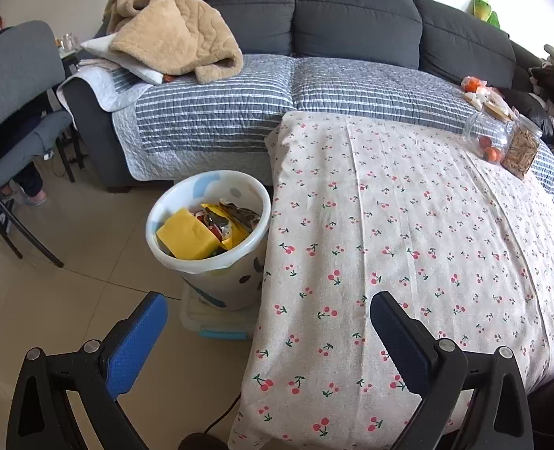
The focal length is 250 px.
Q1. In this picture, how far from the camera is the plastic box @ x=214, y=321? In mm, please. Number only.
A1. 395

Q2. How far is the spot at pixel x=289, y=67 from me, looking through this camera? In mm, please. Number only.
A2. 735

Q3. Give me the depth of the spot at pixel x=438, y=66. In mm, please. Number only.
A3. 735

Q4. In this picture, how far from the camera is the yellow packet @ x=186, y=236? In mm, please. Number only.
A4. 310

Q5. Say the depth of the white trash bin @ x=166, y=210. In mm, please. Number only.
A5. 359

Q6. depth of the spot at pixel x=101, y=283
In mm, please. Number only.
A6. 568

